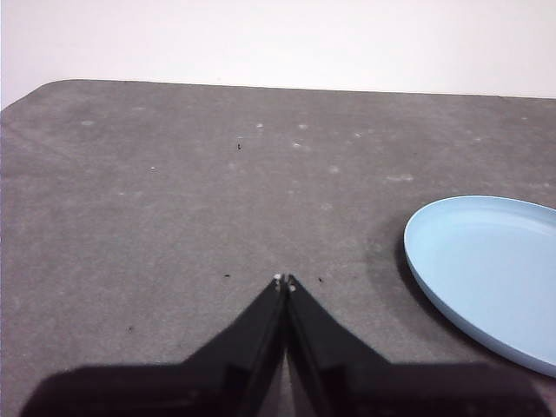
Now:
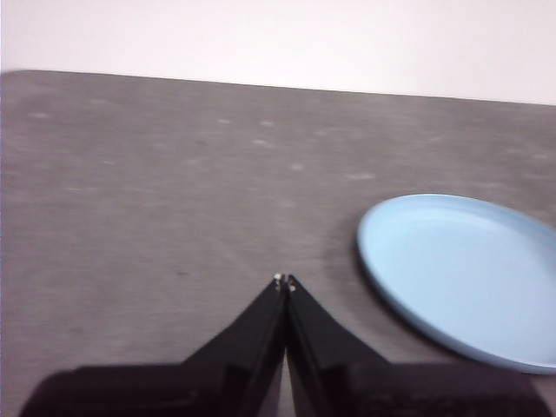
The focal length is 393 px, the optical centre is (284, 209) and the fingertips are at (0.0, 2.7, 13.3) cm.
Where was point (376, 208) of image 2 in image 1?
[418, 211]
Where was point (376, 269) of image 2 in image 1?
[419, 272]
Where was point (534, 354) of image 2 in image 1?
out of view
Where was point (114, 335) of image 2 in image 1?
[166, 335]
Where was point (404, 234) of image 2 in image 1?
[449, 237]
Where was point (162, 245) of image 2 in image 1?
[208, 247]
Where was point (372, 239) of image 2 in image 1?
[414, 241]
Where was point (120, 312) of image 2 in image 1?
[171, 312]
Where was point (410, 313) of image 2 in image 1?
[457, 318]
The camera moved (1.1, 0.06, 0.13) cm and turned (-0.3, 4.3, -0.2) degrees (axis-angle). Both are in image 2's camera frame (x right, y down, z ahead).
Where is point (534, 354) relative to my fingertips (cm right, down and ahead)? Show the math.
Same point in image 1: out of view, so can't triangulate
Depth ≈ 27.1 cm
Right of the camera ≈ 17.1 cm
Down from the camera ≈ 9.9 cm
Offset = (right, down, depth) − fingertips = (17.1, 9.9, 27.1) − (0.0, 2.7, 13.3) = (17.1, 7.2, 13.8) cm
Between the fingers? no
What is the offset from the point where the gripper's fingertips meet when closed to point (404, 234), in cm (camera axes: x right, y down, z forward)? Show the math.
Same point in image 1: (449, 237)
Lens distortion: small
With the camera's turn undone = (449, 237) rotated by (0.3, -4.3, 0.2) degrees = (415, 235)
Parallax in x = 415 − 404 = 11 px
Pixels from centre = 415 − 284 = 131 px
Depth = (focal length × move right − pixels from centre × move ahead) / parallax = (393 × 1.1 − 131 × 0.13) / 11 = (432.3 − 17.03) / 11 = 415.27 / 11 = 37.8 cm
Right of the camera = (x − centre x) × depth / focal length = (404 − 284) × 37.8 / 393 = 11.5 cm
Down from the camera = (y − centre y) × depth / focal length = (234 − 209) × 37.8 / 393 = 2.4 cm
Offset = (right, down, depth) − fingertips = (11.5, 2.4, 37.8) − (0.0, 2.7, 13.3) = (11.5, -0.3, 24.5) cm
Between the fingers? no
